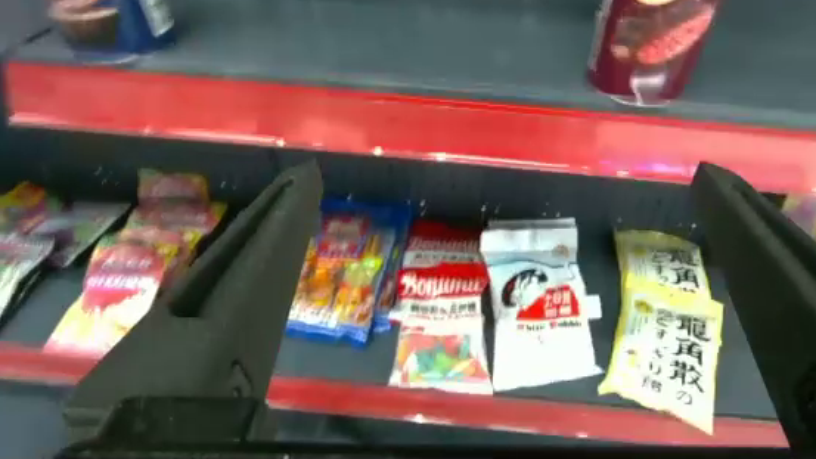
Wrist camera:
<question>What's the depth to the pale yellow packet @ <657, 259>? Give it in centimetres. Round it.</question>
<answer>Looks like 74cm.</answer>
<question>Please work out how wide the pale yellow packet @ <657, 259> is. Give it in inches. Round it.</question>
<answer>I'd estimate 5in.</answer>
